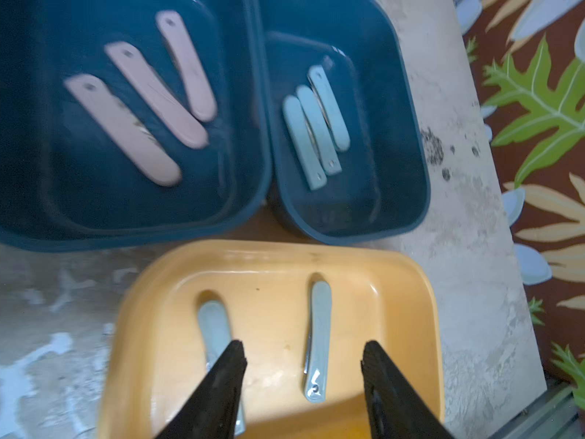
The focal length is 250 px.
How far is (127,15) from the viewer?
0.727ft

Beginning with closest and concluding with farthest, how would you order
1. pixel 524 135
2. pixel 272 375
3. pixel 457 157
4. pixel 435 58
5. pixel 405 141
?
pixel 272 375
pixel 405 141
pixel 457 157
pixel 435 58
pixel 524 135

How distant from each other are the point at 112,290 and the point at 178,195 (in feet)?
0.266

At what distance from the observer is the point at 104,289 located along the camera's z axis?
188 mm

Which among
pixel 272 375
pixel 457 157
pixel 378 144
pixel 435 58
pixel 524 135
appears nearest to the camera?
pixel 272 375

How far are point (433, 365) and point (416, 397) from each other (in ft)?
0.621

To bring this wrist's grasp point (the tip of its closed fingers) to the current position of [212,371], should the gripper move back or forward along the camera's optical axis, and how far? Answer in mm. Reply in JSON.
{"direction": "back", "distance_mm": 17}

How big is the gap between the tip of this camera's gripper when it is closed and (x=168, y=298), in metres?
0.142

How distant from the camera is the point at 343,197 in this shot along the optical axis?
276 millimetres

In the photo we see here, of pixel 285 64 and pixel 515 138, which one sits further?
pixel 515 138

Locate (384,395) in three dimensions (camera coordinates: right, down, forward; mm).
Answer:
(28, 49, 73)

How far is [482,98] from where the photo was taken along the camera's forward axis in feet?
1.614

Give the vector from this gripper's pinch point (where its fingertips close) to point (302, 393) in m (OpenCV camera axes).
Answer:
(0.005, 0.098, 0.129)

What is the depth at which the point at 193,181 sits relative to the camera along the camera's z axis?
219 millimetres

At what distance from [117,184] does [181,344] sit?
0.127 meters

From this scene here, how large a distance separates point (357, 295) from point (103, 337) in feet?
0.720

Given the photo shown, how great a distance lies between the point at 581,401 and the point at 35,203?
728 mm

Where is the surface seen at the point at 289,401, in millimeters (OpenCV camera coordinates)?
(-2, 151, 219)

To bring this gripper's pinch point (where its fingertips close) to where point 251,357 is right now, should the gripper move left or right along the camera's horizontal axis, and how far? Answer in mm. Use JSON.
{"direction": "left", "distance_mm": 40}

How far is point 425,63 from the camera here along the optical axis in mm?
389

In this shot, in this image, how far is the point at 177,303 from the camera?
0.652 ft

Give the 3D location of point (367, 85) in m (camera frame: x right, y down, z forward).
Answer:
(0.094, -0.157, 0.301)

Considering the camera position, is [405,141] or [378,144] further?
[378,144]

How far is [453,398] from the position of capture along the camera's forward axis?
0.967 ft

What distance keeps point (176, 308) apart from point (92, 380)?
0.065 m

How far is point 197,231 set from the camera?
0.154 m

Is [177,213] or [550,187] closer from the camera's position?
[177,213]
